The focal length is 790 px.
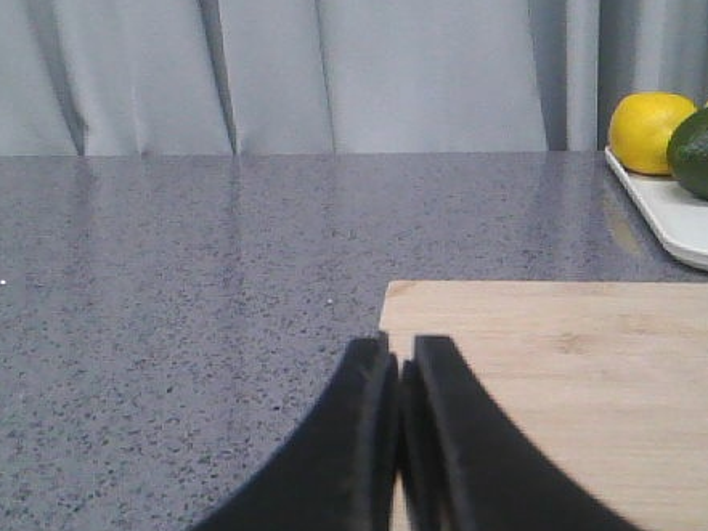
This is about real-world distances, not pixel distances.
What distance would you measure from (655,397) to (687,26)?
49.7cm

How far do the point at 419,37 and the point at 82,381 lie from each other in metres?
0.433

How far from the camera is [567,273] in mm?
432

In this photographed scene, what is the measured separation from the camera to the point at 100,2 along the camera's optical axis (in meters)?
0.666

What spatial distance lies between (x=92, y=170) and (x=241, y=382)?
406mm

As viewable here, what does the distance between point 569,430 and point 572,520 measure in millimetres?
206

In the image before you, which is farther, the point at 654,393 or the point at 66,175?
the point at 66,175

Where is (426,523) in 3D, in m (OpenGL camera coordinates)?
(0.009, -0.031, -0.097)

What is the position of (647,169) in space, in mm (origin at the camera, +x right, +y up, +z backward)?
(221, 72, -578)

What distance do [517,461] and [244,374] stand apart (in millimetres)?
273

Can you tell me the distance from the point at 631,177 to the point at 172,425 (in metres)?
0.413

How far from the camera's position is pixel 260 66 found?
67.7 centimetres

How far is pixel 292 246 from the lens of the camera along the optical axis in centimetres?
49.2

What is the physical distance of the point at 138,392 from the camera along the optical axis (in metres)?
0.337

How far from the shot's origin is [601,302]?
357 mm

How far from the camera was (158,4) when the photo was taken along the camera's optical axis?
66.1 cm

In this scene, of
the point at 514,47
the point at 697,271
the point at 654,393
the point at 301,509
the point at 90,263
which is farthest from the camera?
the point at 514,47

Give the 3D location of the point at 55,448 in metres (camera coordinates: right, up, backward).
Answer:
(-0.109, -0.066, -0.303)

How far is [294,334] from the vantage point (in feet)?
1.239

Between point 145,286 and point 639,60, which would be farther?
point 639,60

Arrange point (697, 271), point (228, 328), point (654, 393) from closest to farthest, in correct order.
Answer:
point (654, 393) < point (228, 328) < point (697, 271)

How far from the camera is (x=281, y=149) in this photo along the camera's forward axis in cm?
70.9
